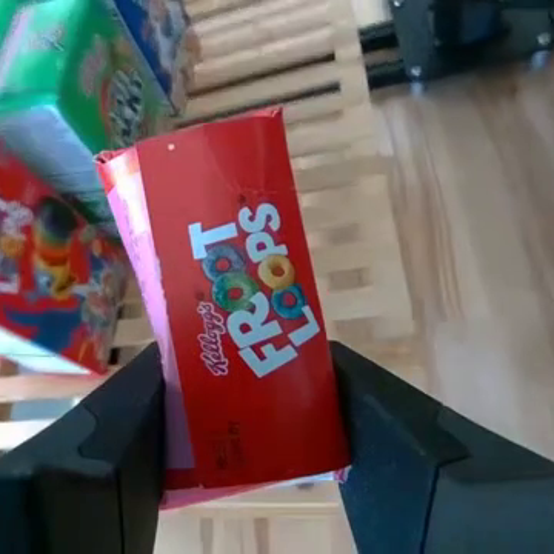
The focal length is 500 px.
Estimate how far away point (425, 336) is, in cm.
39.0
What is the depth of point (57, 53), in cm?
21.0
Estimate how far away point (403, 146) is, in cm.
47.3
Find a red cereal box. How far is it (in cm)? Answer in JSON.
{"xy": [197, 183], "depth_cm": 9.0}
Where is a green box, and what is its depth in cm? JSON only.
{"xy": [71, 102], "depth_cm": 21.0}
